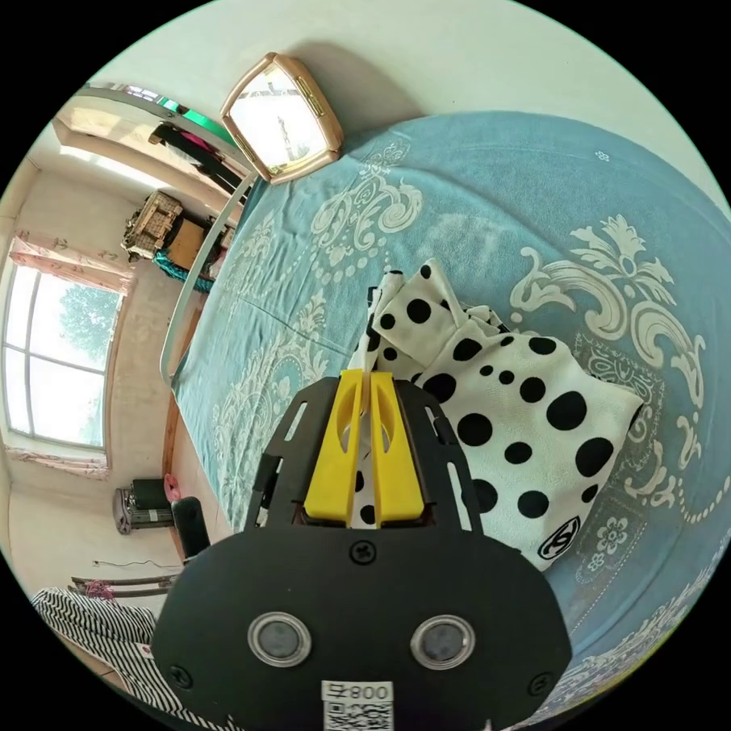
In this picture, how far from the camera is the blue patterned bedspread near <491, 202>? Use cm. Answer in a sentence. Answer: The blue patterned bedspread near <491, 202> appears at a camera distance of 25.4 centimeters.
how far away is the point at <164, 352> from the blue patterned bedspread near <491, 202>
Use cm. Answer in a sentence. Answer: Measured point to point, the blue patterned bedspread near <491, 202> and the point at <164, 352> are 119.0 centimeters apart.
How much is the distance from the point at <344, 174> to the point at <279, 262>? Use cm. Answer in a sentence. Answer: The distance from the point at <344, 174> to the point at <279, 262> is 29.2 centimeters.
The point at <336, 317> from the point at <533, 247>, distance? Use cm. Reply in plain English. Answer: Straight-line distance, the point at <336, 317> to the point at <533, 247>: 31.0 centimeters.
